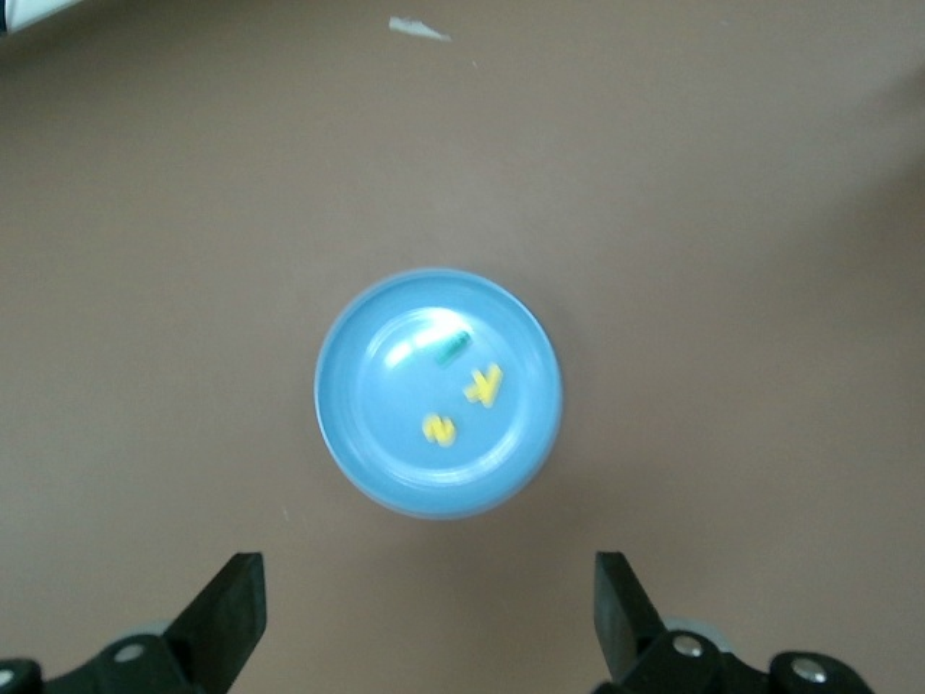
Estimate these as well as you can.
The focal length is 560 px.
end effector tip to the blue plate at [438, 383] distance: 304 mm
